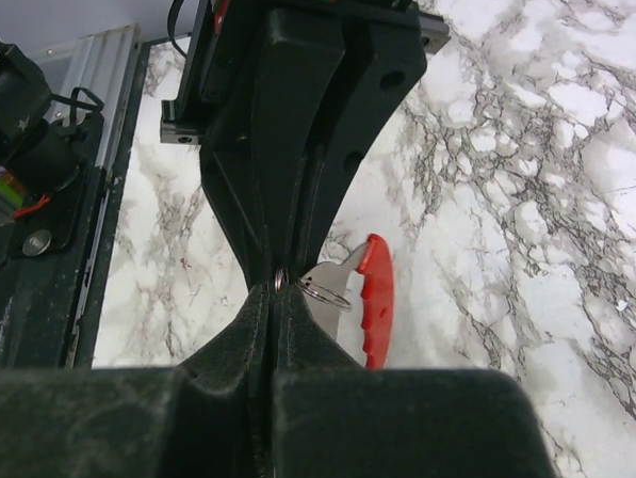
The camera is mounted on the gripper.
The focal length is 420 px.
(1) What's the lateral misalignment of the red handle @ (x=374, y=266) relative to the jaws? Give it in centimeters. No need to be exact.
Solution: 4 cm to the right
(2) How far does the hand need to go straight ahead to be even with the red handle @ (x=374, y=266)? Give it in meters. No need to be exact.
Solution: around 0.04 m
